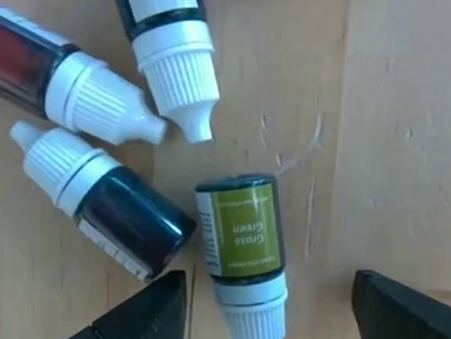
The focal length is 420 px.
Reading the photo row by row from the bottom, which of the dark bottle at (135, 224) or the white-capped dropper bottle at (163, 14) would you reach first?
The dark bottle
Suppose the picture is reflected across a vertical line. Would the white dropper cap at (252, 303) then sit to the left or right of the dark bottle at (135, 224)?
Left
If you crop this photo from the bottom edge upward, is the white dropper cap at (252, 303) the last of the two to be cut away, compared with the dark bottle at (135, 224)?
No
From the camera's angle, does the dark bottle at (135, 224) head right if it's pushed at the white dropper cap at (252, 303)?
Yes
